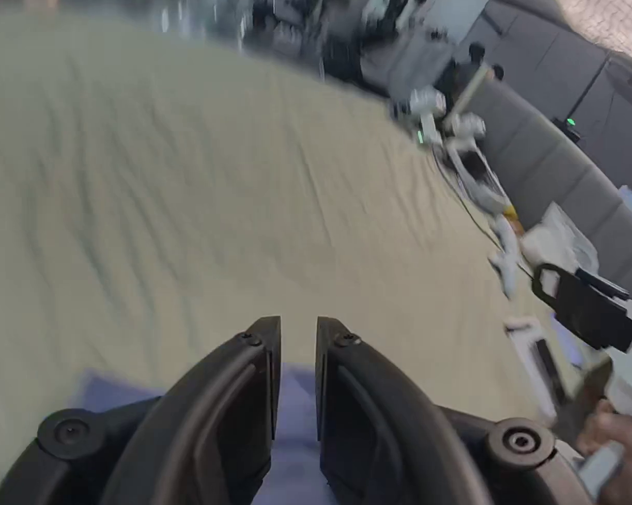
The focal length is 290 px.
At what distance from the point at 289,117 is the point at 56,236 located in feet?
1.691

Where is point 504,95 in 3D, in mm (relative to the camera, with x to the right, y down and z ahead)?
(790, -602, 922)

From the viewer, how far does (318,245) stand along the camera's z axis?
0.397 meters

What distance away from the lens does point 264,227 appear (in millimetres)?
372

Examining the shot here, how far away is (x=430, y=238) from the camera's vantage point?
0.551m

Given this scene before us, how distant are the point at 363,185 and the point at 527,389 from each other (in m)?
0.502

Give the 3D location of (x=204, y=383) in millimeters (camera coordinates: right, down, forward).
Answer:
(-29, 36, 71)

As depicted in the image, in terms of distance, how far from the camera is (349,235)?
44.1cm

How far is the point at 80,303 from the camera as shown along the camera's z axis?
8.21 inches

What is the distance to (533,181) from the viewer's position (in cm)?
84.8

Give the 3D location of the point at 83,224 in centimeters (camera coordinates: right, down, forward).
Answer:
(-24.5, -1.8, 24.5)

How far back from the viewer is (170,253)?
285 mm

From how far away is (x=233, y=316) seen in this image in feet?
0.929

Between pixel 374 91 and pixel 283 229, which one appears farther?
pixel 374 91

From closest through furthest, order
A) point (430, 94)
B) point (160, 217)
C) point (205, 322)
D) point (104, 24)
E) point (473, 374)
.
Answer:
point (205, 322) → point (160, 217) → point (473, 374) → point (104, 24) → point (430, 94)

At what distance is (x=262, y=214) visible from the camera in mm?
382

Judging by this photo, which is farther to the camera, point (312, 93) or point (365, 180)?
point (312, 93)

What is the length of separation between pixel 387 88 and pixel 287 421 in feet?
9.594

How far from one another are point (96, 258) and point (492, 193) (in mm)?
927

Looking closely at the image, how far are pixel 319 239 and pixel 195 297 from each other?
0.191 metres

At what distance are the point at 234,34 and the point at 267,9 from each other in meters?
0.802

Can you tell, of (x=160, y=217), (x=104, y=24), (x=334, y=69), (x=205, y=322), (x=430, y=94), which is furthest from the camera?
(x=334, y=69)

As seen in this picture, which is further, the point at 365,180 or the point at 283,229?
the point at 365,180
